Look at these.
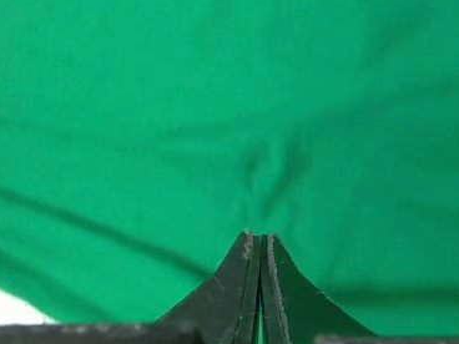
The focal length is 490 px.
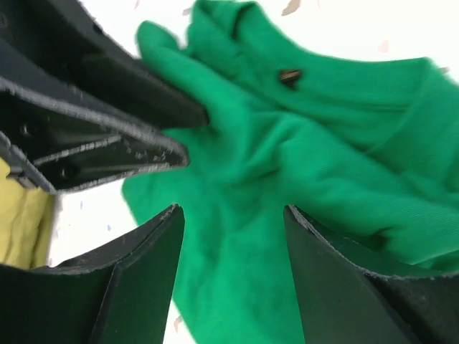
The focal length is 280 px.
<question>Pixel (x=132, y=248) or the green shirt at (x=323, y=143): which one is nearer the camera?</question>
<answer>pixel (x=132, y=248)</answer>
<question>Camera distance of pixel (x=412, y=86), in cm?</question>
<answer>13.8</answer>
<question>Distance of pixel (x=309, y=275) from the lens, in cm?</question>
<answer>9.9</answer>
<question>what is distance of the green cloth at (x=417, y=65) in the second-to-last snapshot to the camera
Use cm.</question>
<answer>18.0</answer>
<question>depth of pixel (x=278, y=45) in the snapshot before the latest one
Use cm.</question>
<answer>20.4</answer>
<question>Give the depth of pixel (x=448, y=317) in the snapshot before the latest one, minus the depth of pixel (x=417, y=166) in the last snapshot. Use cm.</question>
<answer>6.2</answer>
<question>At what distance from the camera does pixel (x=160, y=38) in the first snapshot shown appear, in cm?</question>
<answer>23.3</answer>
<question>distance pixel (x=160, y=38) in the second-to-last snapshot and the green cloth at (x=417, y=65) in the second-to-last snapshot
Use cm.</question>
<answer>11.7</answer>
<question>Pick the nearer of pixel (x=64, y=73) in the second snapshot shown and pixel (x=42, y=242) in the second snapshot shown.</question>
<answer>pixel (x=64, y=73) in the second snapshot shown</answer>
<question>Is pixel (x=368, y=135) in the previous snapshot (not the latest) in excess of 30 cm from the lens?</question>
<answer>no</answer>
